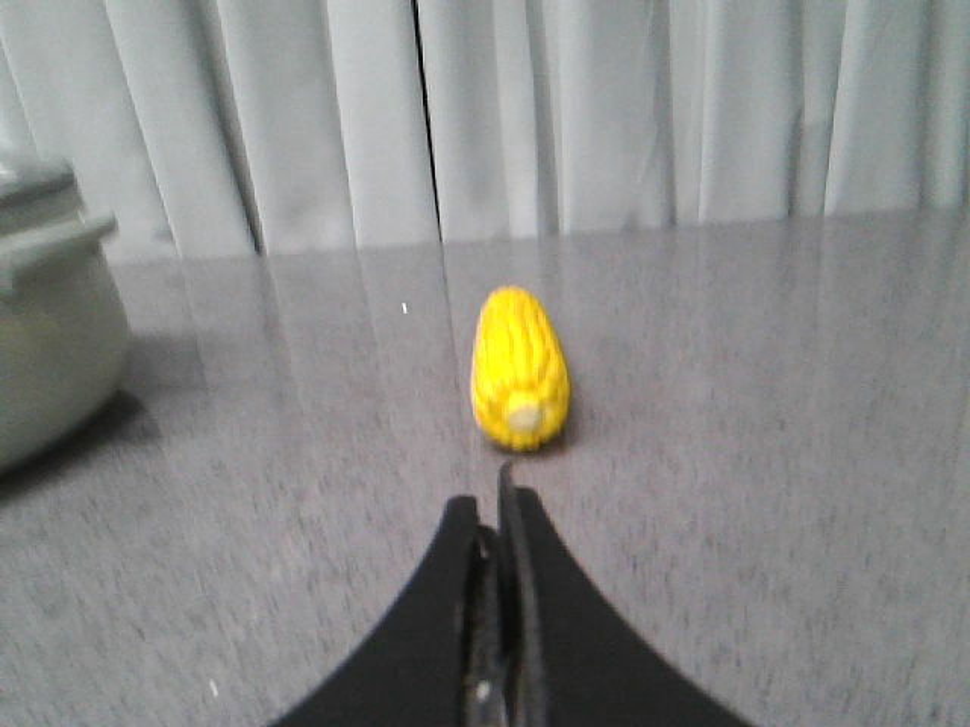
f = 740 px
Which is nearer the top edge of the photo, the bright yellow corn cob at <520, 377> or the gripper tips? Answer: the bright yellow corn cob at <520, 377>
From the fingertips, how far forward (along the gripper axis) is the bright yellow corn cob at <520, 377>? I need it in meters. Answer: 0.242
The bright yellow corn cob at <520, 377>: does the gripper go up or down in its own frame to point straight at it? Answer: down
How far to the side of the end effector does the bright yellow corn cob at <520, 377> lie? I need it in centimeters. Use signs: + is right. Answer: 1.5
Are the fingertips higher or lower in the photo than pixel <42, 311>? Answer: lower
